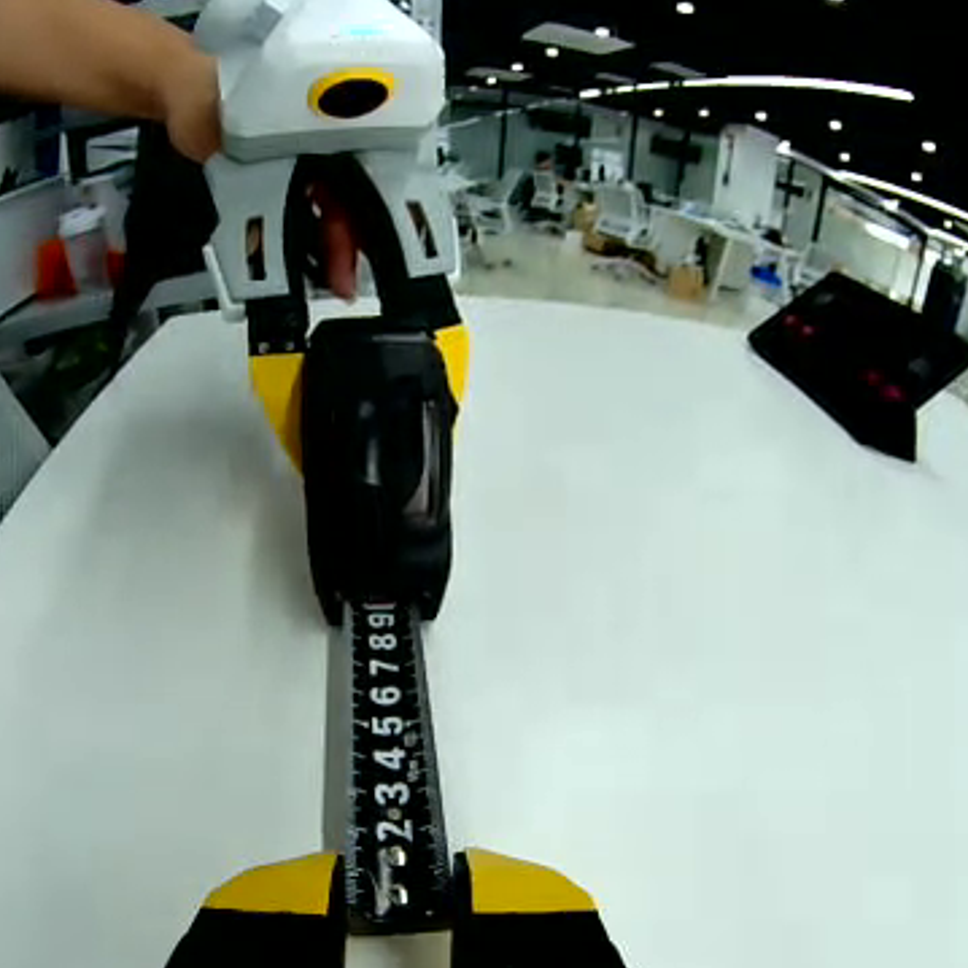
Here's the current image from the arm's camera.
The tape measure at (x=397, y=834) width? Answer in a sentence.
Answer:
The span of the tape measure at (x=397, y=834) from edge to edge is 20 mm.
